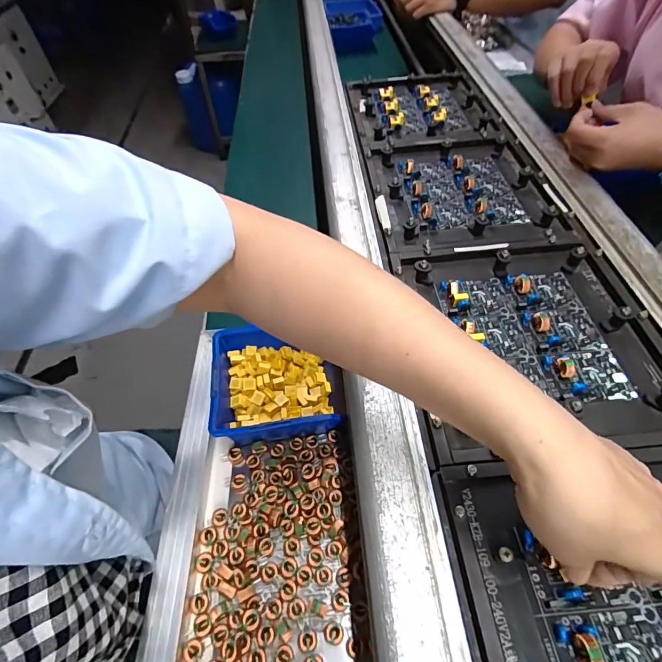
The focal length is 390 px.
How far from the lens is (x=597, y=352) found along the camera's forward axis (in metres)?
0.327

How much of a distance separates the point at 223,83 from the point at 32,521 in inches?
74.24

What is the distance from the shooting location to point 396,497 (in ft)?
0.840

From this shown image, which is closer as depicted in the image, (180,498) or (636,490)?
(636,490)

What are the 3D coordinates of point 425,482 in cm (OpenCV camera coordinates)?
(6.5, 10.4, 26.6)

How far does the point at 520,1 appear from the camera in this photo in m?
0.910

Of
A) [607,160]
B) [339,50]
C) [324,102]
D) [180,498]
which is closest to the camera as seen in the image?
[180,498]

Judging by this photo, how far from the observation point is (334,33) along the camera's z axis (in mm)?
1017

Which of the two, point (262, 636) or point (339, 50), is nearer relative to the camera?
point (262, 636)

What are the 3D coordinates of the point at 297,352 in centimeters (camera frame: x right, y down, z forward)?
(-3.8, 2.4, 43.5)

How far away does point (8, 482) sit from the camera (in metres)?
0.157

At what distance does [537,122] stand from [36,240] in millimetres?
636

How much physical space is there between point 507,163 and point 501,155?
1.7 centimetres

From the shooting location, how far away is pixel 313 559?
33.1 centimetres

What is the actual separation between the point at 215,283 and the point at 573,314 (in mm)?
316

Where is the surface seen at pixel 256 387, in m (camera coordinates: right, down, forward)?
(-0.077, 0.059, 0.400)

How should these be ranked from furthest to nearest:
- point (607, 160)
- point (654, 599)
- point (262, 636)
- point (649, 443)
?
point (607, 160) → point (262, 636) → point (649, 443) → point (654, 599)

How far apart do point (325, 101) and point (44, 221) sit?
1.920 ft

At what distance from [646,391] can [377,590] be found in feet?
0.837

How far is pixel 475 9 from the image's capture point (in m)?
0.915

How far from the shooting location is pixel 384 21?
3.603 ft

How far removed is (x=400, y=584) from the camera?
0.227m

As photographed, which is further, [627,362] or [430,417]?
[627,362]
